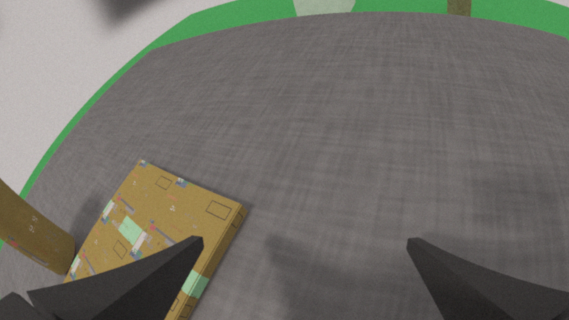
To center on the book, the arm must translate left.
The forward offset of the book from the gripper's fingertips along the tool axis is 50 mm.
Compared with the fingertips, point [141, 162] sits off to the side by 176 mm to the left.
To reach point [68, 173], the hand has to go left.
